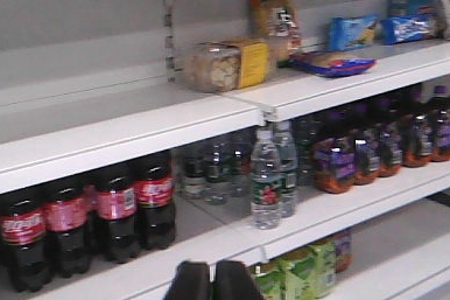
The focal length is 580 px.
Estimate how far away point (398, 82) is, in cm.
126.0
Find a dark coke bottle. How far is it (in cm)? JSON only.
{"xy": [152, 171], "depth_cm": 113.7}
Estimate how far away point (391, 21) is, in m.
1.60
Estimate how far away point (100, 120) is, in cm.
107.3
